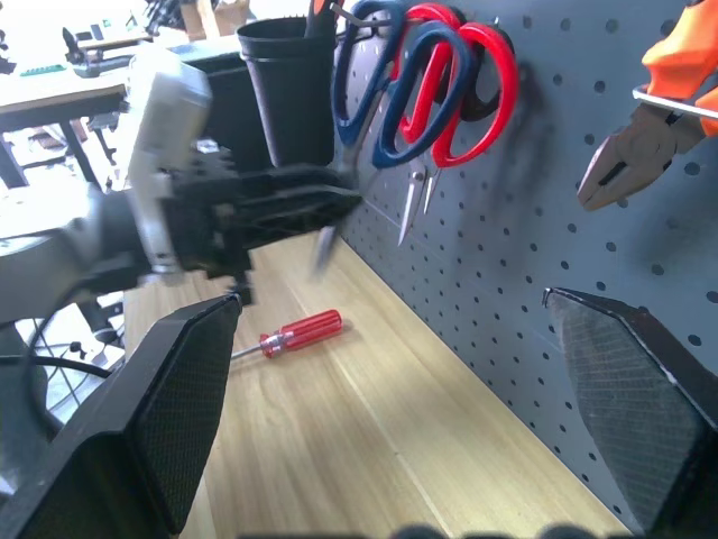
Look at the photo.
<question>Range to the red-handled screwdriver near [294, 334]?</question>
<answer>0.432 m</answer>
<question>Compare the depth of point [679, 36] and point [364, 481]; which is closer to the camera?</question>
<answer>point [679, 36]</answer>
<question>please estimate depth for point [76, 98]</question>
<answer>1.066 m</answer>
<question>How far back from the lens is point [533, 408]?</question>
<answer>0.321 m</answer>
